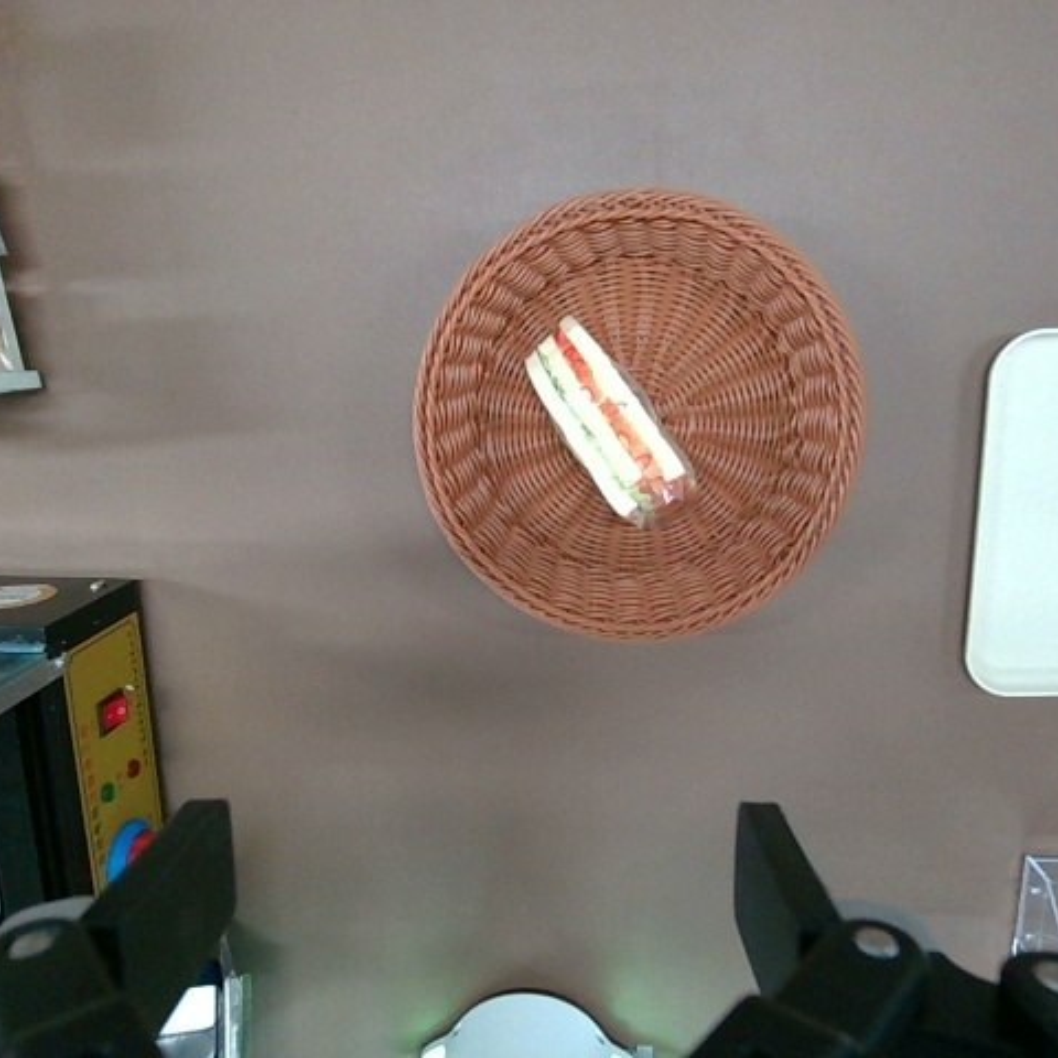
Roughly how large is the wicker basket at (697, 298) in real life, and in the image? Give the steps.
Physical span ≈ 29.0 cm
Opposite edges: (639, 190), (639, 638)
Span in pixels = 638 - 190 = 448 px
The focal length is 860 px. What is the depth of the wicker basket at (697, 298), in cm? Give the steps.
Distance = focal length * physical span / span in pixels = 860 * 29.0 / 448 = 55.7 cm
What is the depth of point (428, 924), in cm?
72.0
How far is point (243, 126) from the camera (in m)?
0.583
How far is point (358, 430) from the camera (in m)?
0.626
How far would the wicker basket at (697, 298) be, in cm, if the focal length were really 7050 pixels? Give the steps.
Distance = focal length * physical span / span in pixels = 7050 * 29.0 / 448 = 456.4 cm
